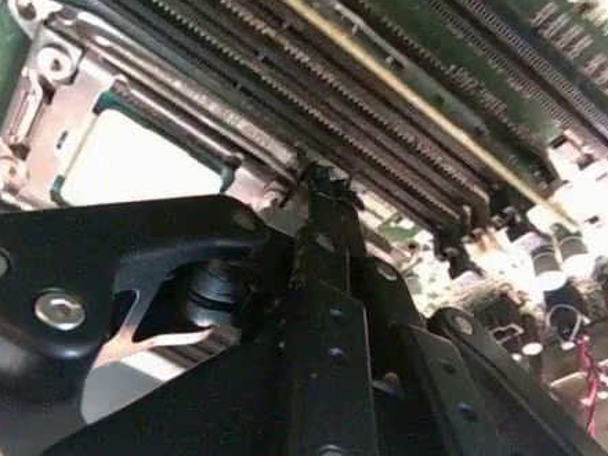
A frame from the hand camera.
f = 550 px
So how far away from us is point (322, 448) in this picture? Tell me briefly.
0.064 meters from the camera.

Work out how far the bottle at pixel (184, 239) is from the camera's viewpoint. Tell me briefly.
This photo doesn't show any bottle.

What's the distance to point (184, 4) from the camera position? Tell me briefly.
0.126 meters.

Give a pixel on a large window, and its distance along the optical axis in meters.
There isn't a large window in this view.

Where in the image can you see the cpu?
(141, 158)

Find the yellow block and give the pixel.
The camera can't see the yellow block from here.

